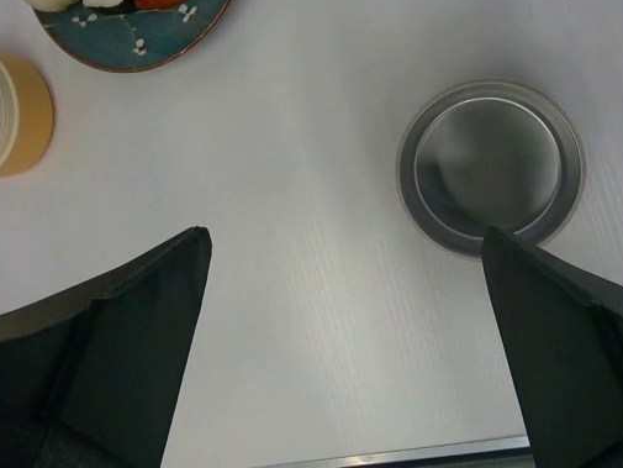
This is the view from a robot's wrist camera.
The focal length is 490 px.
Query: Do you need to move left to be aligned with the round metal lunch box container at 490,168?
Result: Nope
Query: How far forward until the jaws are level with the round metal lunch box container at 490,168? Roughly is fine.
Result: 141 millimeters
